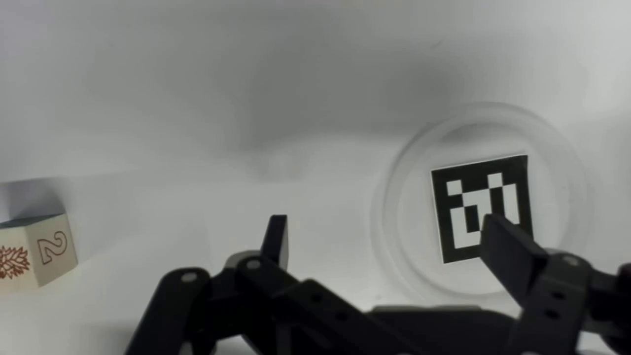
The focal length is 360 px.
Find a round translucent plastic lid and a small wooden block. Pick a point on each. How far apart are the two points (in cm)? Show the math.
Round translucent plastic lid: at (489, 132), depth ≈ 20.4 cm
Small wooden block: at (38, 255), depth ≈ 17.6 cm
Difference across the image ≈ 24.1 cm
Depth difference = 20.4 - 17.6 = 2.8 cm
Total distance = √(difference across the image² + depth difference²) = √(24.1² + 2.8²) = 24.3 cm
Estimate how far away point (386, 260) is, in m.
0.210
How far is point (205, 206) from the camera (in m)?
0.201
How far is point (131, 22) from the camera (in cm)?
18.8
